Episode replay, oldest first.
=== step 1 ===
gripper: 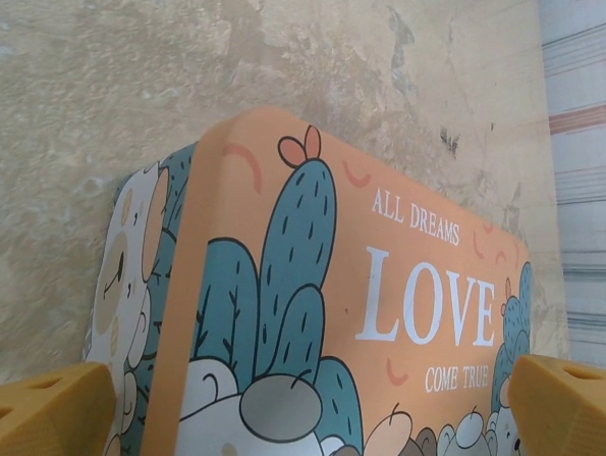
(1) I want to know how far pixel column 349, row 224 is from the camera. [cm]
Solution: About 10.6 centimeters
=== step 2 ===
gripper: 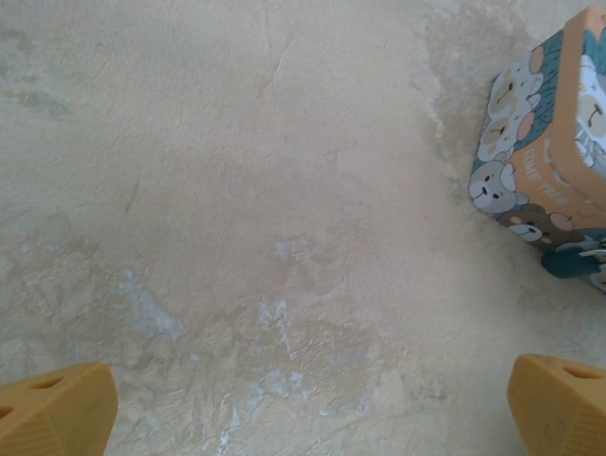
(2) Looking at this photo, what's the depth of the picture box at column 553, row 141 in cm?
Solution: About 20.9 centimeters
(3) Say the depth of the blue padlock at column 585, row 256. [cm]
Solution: About 25.0 centimeters
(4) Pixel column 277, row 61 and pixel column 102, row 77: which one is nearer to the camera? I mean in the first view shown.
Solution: Pixel column 102, row 77
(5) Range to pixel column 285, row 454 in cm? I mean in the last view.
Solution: About 17.1 centimeters
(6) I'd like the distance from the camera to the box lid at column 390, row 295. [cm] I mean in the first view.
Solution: About 11.6 centimeters
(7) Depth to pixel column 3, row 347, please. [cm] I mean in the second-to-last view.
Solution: About 11.0 centimeters
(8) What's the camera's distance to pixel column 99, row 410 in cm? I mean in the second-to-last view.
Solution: About 8.6 centimeters
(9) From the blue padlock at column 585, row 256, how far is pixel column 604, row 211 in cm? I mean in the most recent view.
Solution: About 4.4 centimeters
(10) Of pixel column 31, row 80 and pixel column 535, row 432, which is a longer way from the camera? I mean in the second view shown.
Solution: Pixel column 31, row 80
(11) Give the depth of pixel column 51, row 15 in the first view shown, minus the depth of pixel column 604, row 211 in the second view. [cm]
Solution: -9.4 centimeters
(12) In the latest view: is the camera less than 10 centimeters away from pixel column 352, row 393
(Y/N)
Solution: N
